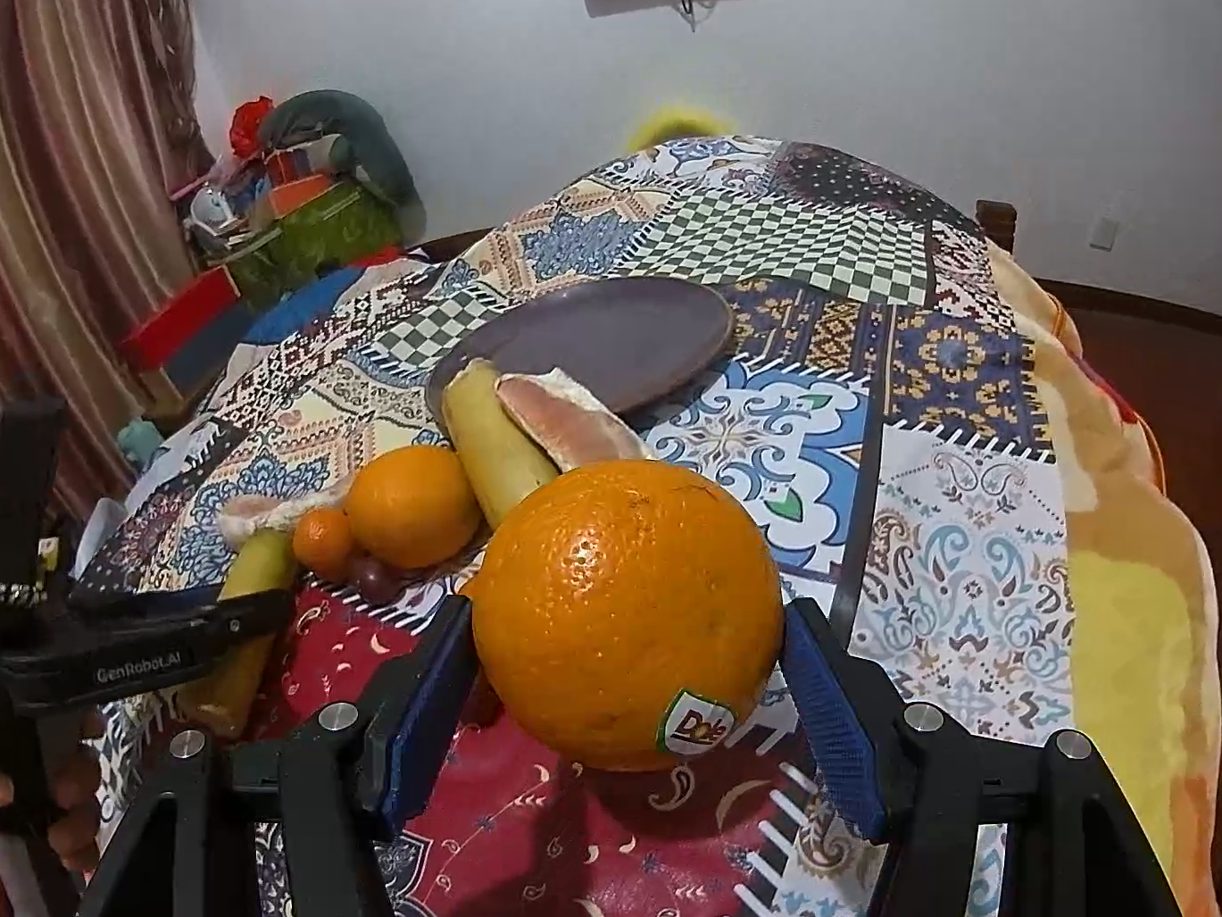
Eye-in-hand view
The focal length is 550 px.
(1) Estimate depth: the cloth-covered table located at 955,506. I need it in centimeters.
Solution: 21.2 centimeters
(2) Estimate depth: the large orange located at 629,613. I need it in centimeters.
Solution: 9.0 centimeters
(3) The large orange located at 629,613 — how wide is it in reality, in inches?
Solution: 2.3 inches
